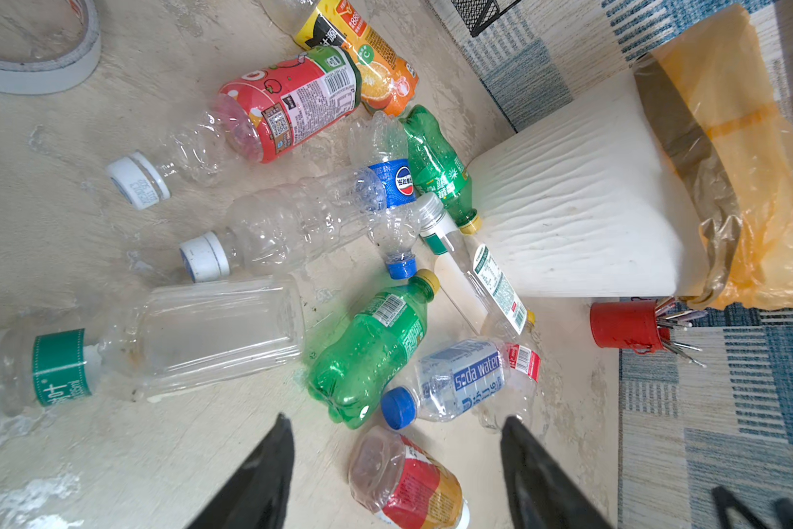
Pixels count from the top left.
<question>Can I get the width of the green bottle at (367, 357)? A rough figure will do. Don't use digits.</question>
<answer>six centimetres</answer>
<question>Can u tell how long the green bottle at (367, 357) is
A rough figure will do. Don't use digits.</question>
<answer>sixteen centimetres</answer>
<question>need distance the tape roll at (24, 69) to the red-gold bottle at (407, 484)
A rough figure will do. Don't use digits.</question>
<answer>thirty-six centimetres</answer>
<question>I want to know how far the tape roll at (24, 69) is from the camera. A rough figure will do. Don't use digits.</question>
<answer>nineteen centimetres</answer>
<question>Depth estimate for the red-gold bottle at (407, 484), please. A rough figure will do. Don't use digits.</question>
<answer>twenty-six centimetres</answer>
